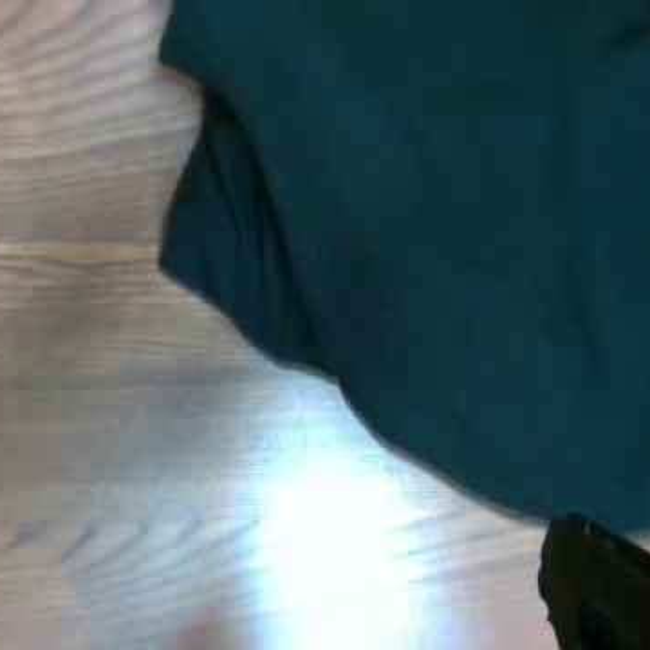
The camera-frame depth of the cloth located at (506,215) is 27 cm.
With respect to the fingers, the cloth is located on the right.
